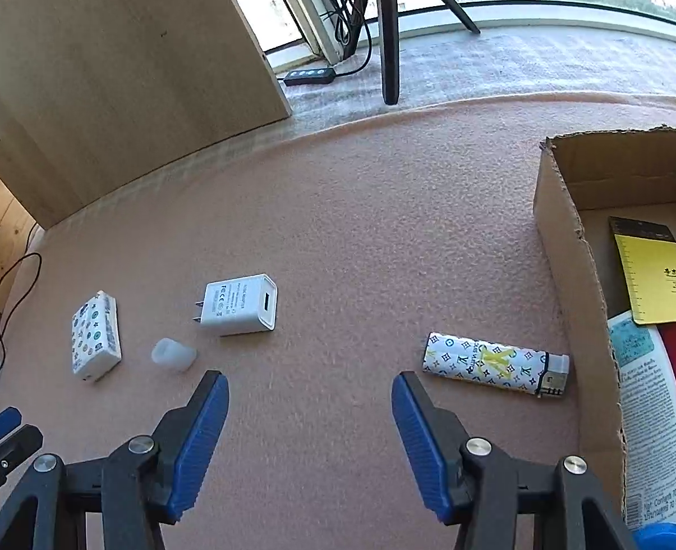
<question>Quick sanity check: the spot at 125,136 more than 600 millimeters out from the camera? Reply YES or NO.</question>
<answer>NO</answer>
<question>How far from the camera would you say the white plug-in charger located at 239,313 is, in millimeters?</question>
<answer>215 millimeters</answer>
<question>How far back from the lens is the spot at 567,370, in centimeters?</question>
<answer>14.7 centimeters</answer>
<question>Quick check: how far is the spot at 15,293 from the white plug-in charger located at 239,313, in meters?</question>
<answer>0.587 meters</answer>
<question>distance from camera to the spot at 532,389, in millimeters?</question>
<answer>151 millimeters</answer>
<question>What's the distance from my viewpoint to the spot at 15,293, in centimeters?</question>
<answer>44.2 centimeters</answer>
